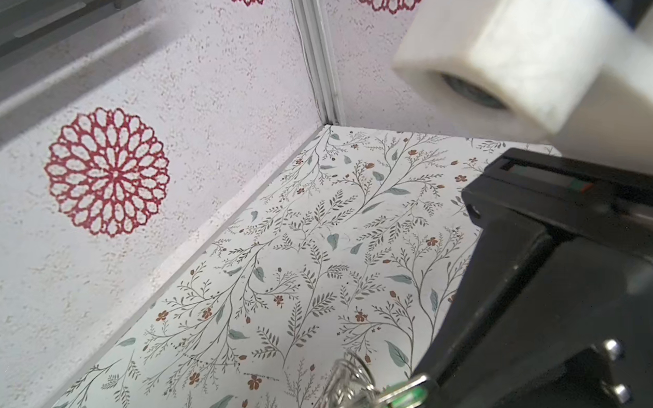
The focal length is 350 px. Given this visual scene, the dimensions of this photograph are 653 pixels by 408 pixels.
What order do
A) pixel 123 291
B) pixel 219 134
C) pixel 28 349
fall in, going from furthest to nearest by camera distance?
pixel 219 134 > pixel 123 291 > pixel 28 349

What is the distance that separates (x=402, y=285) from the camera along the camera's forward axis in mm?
428

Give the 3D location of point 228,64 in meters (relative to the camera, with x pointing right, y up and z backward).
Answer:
(-0.171, 0.219, -0.604)

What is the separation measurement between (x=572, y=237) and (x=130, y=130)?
532 millimetres

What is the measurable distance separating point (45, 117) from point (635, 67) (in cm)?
52.3

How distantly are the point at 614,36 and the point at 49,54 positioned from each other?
52.0 cm

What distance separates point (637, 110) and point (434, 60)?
0.043 metres

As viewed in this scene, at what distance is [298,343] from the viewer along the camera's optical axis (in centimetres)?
39.9

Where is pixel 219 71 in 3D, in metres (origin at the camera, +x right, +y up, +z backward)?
(-0.183, 0.204, -0.592)

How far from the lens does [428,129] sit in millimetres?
731

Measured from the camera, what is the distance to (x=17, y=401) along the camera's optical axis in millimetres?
408

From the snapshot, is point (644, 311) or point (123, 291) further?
point (123, 291)

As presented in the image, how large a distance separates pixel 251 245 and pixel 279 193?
0.124 m

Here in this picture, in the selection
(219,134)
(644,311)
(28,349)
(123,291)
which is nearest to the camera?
(644,311)

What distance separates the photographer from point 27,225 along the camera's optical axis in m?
0.399

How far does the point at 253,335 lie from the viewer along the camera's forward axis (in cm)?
42.2

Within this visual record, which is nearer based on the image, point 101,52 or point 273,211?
point 101,52

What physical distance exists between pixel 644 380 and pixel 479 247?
53 millimetres

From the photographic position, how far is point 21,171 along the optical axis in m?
0.388

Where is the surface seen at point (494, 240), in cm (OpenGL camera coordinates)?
(5.5, -1.2, -12.2)

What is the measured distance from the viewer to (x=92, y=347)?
46.3 cm

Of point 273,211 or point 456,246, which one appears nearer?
point 456,246

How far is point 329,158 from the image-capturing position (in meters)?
0.680
